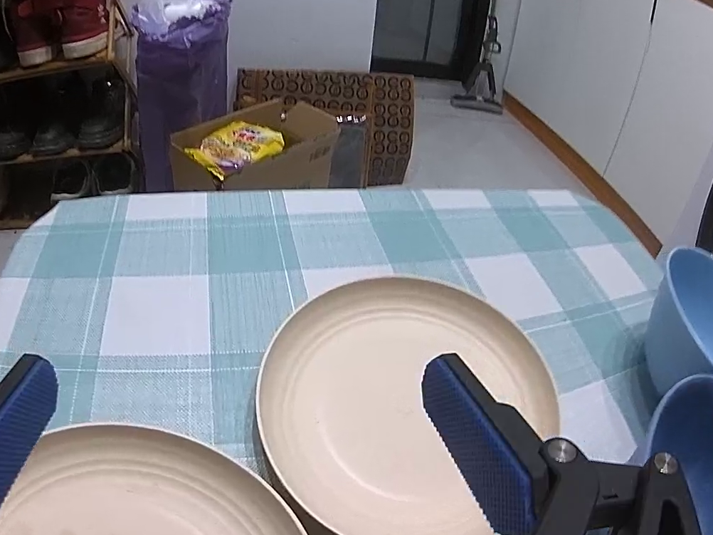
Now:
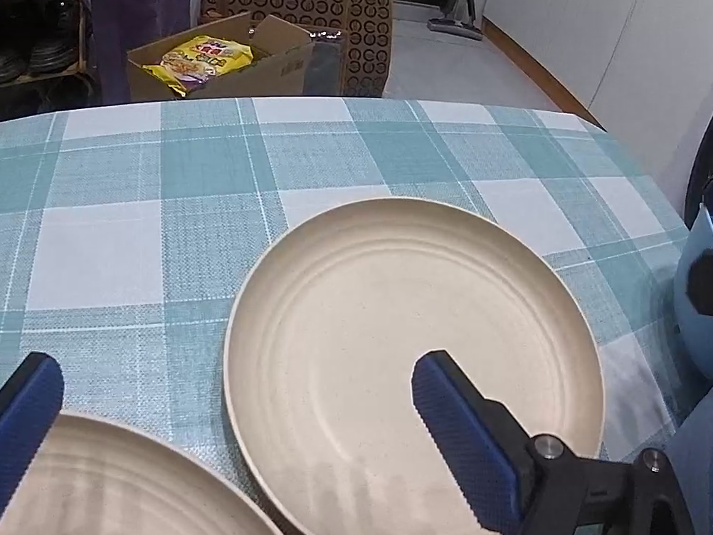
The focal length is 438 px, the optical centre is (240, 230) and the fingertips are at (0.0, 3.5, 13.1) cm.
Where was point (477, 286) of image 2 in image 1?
[460, 345]
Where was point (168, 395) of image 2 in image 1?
[213, 421]
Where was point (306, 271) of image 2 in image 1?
[321, 331]
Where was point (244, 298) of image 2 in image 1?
[272, 351]
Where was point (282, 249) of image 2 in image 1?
[303, 314]
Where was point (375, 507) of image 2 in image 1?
[373, 508]
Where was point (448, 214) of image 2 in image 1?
[439, 288]
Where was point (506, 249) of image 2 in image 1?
[486, 316]
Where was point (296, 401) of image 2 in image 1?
[311, 429]
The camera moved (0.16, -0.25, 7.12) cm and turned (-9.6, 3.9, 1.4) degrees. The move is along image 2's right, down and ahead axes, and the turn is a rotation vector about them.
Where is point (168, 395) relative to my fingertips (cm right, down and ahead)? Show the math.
In image 1: (213, 421)
Lens distortion: too large to triangulate
Depth by eye ≈ 18.8 cm
Right of the camera ≈ -3.3 cm
Down from the camera ≈ 7.5 cm
Offset = (right, down, depth) − fingertips = (-3.3, 7.5, 18.8) − (0.0, 3.5, 13.1) = (-3.3, 4.0, 5.7) cm
If I closed now, would that point be between the fingertips? no
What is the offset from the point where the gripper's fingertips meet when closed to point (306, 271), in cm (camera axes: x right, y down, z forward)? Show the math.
In image 1: (321, 331)
Lens distortion: too large to triangulate
Depth by eye ≈ 22.8 cm
Right of the camera = (x − centre x) × depth / focal length = (306 − 240) × 22.8 / 438 = 3.4 cm
Down from the camera = (y − centre y) × depth / focal length = (271 − 230) × 22.8 / 438 = 2.1 cm
Offset = (right, down, depth) − fingertips = (3.4, 2.1, 22.8) − (0.0, 3.5, 13.1) = (3.4, -1.4, 9.7) cm
If I closed now, would that point be between the fingertips? no
